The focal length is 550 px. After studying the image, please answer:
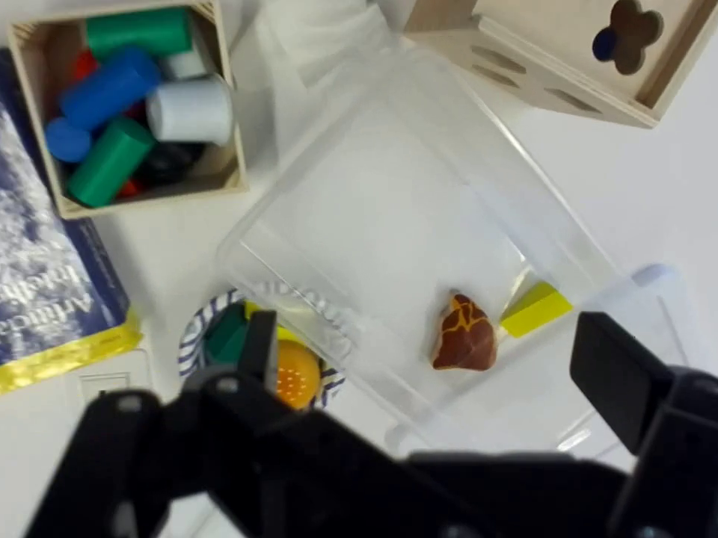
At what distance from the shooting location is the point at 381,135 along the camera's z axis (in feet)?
1.50

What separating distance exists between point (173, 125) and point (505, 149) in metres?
0.28

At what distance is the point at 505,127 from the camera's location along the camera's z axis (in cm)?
47.9

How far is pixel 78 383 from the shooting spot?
0.47 m

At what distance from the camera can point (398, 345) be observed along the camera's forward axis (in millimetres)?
542

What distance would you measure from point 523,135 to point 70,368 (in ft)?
1.40

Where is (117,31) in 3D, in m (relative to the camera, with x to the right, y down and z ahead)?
(-0.150, -0.147, 0.330)

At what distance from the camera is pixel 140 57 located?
0.33 metres

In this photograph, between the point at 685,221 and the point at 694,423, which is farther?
the point at 685,221

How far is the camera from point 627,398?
0.447 feet

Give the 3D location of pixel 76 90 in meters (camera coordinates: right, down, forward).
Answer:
(-0.176, -0.111, 0.331)

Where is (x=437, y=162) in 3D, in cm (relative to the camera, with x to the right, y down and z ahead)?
(6.7, -9.2, 47.9)

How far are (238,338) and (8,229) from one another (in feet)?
0.63

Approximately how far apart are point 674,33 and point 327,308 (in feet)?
1.07

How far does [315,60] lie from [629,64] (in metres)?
0.21

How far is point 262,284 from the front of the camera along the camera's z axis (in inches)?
19.01

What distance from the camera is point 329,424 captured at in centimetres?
9.5

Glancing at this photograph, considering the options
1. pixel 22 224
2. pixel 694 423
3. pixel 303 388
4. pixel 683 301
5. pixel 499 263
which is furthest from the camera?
pixel 683 301

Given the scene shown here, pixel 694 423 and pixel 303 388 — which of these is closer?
pixel 694 423

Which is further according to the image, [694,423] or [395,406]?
[395,406]

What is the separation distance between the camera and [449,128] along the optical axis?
469 mm

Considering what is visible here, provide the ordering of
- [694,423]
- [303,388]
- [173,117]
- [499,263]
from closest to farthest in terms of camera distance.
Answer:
[694,423], [173,117], [303,388], [499,263]

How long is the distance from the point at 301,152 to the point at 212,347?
18.1 cm
